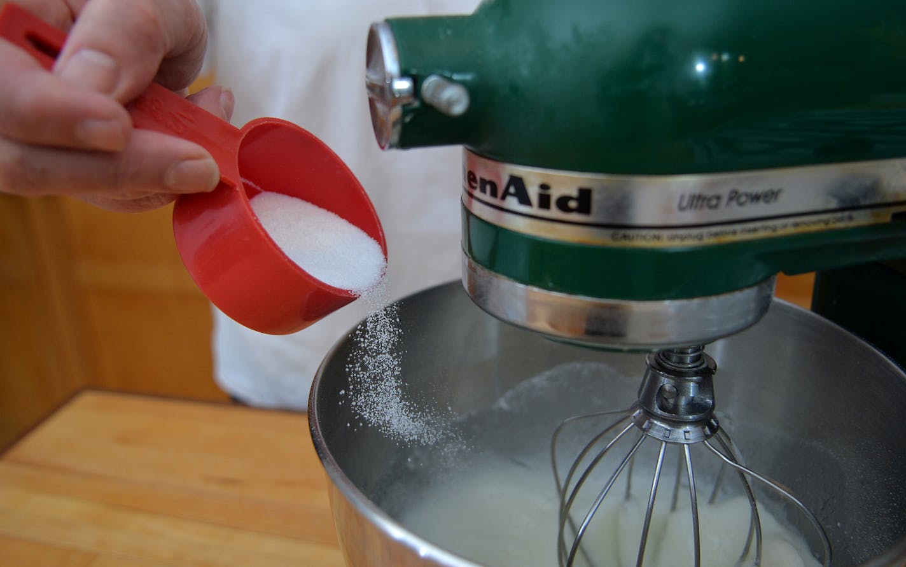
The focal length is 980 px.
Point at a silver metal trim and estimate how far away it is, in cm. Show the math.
Pixel: (617, 314)
Endpoints: (473, 300), (756, 321)
Apparent span = sqrt((756 - 473)^2 + (321 - 300)^2) = 284 px
True span ≈ 9.8 cm
Distance from the camera = focal length * true span / apparent span = 980 * 9.8 / 284 = 33.8 cm
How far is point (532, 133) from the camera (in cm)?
32.2
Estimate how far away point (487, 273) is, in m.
0.352
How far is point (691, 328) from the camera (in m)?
0.336
